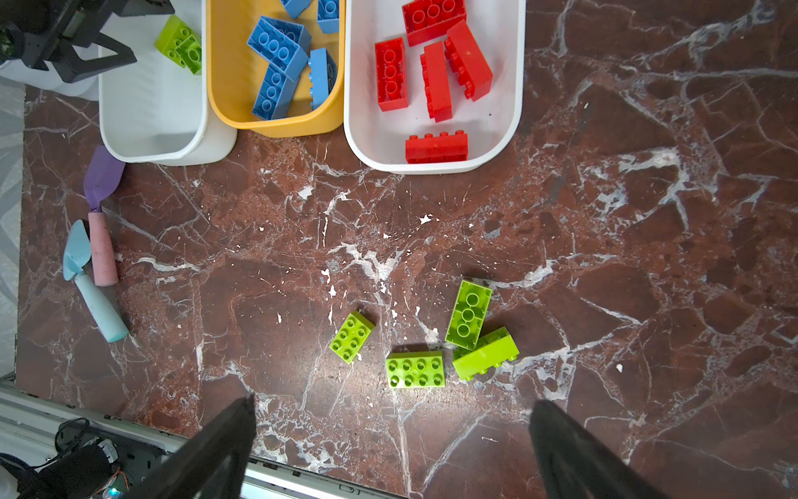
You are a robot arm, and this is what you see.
Query: Suppose a toy car drives from the blue lego at pixel <278, 89> straight to the photo's left side. Does it have to cross the middle of the photo?
(a) yes (b) no
Result: b
Query: If the arm must stay on the far side of the blue lego at pixel <278, 89> from the green lego at pixel <414, 369>, which side of the blue lego at pixel <278, 89> should it be on, right or left?
(a) left (b) right
Result: a
